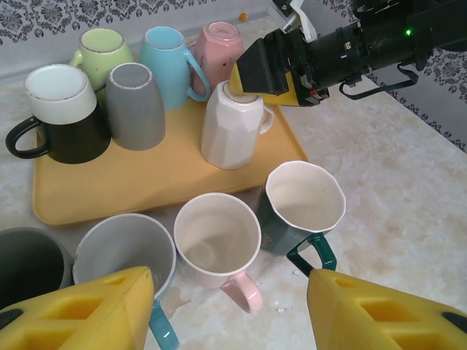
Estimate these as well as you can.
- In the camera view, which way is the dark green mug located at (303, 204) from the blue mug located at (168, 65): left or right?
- right
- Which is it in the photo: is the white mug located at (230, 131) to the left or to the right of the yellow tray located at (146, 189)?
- right
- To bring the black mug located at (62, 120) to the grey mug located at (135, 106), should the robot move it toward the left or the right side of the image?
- right
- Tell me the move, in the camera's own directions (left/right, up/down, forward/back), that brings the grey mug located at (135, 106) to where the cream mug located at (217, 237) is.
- right: 104 millimeters, then down: 158 millimeters, then back: 27 millimeters
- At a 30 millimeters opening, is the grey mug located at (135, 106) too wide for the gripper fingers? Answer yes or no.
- yes
